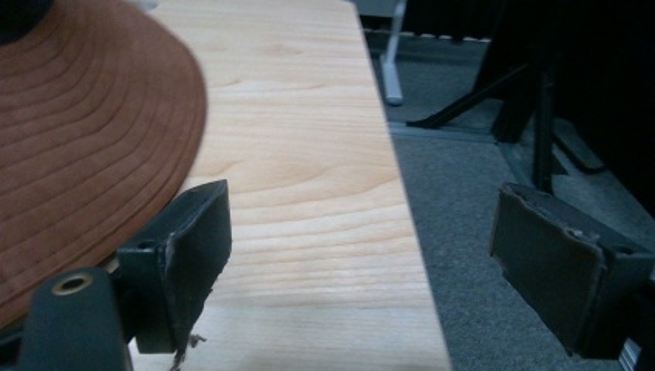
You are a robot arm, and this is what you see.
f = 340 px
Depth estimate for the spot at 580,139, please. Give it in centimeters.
About 128.6 centimeters
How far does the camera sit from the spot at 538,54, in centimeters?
About 104.9 centimeters
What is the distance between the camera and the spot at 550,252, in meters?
About 0.073 meters
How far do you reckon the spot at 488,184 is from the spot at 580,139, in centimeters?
About 50.6 centimeters
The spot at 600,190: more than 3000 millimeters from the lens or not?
Nope
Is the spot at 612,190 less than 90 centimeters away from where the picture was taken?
Nope
